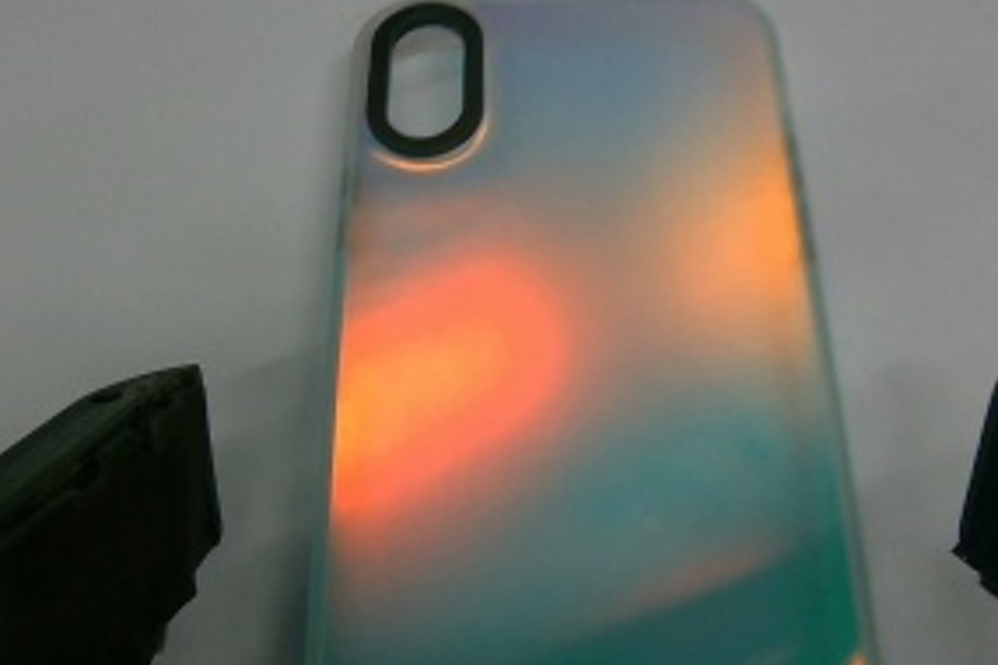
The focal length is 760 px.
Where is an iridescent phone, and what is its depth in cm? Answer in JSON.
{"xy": [593, 624], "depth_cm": 10.9}
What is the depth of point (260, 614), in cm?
11.1
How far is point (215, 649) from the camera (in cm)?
10.9
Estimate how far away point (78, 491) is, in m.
0.068
